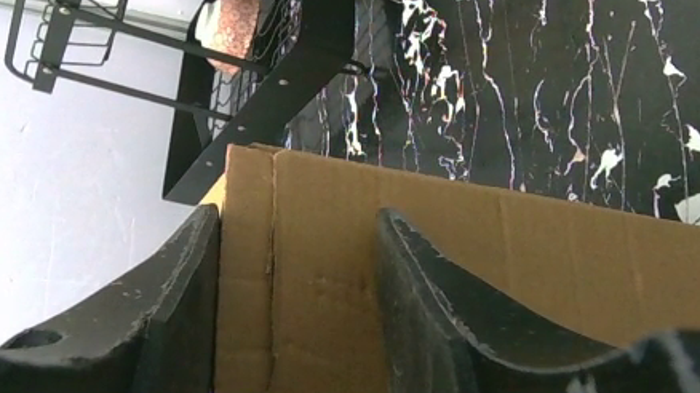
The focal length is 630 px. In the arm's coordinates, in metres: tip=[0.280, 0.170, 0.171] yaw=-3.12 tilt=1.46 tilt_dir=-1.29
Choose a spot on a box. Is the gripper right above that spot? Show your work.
Box: pixel (614, 275)
Where the gripper would land: (302, 224)
Offset right in the picture ≈ 0.010 m
Offset up in the picture ≈ -0.008 m
Picture right, in the arm's axes = (cos(yaw), sin(yaw)) = (cos(-3.12), sin(-3.12)) = (-1.000, -0.022)
Picture up, in the arm's axes = (-sin(yaw), cos(yaw)) = (0.022, -1.000)
Move = offset right × picture right + offset up × picture up = 0.010 × (-1.000, -0.022) + (-0.008) × (0.022, -1.000) = (-0.010, 0.008) m
New position = tip + move = (0.280, 0.170) + (-0.010, 0.008) = (0.270, 0.178) m
Length of the move = √((-0.010)² + 0.008²) = 0.013 m
Lined up (within 0.02 m)? 0.013 < 0.02, so yes
